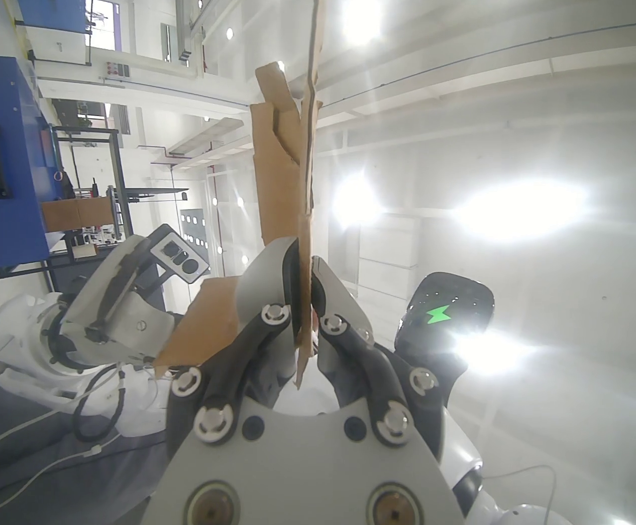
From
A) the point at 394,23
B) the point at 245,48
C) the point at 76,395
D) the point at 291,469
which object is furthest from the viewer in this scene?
the point at 245,48

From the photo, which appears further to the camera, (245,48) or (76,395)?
(245,48)

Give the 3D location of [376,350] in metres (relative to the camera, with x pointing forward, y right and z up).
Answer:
(0.082, 0.020, -0.030)

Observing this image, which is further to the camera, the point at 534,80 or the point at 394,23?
the point at 394,23

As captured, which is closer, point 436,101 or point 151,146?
point 436,101

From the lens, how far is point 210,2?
424.9 cm

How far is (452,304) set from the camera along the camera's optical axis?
0.494m

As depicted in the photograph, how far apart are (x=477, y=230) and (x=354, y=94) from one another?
322.4 centimetres

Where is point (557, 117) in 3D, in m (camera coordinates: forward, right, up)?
(2.826, 2.996, 1.806)

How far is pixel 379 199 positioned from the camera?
14.934 feet

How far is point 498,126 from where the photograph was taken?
10.740ft

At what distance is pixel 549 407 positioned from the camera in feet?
9.744

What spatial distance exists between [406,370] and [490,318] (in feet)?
1.604

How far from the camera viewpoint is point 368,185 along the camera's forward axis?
4.692 meters

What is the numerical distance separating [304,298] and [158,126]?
8.241 meters

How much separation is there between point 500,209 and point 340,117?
3399 mm

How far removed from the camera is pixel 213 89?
5.061 m

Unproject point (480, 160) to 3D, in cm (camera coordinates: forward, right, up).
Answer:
(347.5, 234.5, 147.4)

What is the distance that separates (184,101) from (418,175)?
15.982 ft

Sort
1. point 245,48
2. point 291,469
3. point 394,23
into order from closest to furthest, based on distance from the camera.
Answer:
point 291,469 → point 394,23 → point 245,48

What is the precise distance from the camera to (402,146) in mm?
4206

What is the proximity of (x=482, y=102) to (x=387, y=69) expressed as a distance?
1613 mm

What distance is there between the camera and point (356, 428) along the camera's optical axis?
0.205 feet
